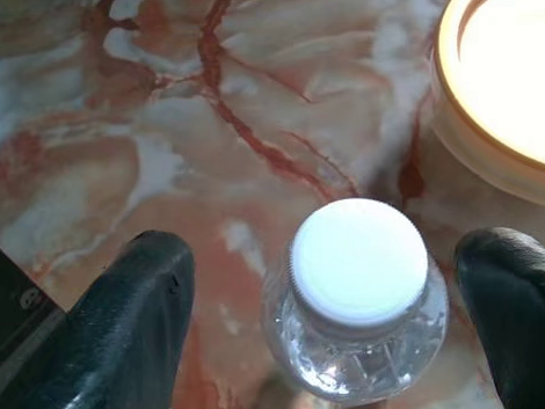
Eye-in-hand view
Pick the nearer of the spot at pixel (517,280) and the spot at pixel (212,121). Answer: the spot at pixel (517,280)
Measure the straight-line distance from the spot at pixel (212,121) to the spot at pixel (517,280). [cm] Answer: 22.7 centimeters
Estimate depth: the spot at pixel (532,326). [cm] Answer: 7.0 centimeters
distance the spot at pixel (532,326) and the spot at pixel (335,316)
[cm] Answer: 3.5 centimeters
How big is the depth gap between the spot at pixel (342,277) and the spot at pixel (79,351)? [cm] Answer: 3.2 centimeters
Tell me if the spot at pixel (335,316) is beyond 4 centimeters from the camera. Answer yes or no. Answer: yes
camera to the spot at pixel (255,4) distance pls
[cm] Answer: 31.5 centimeters
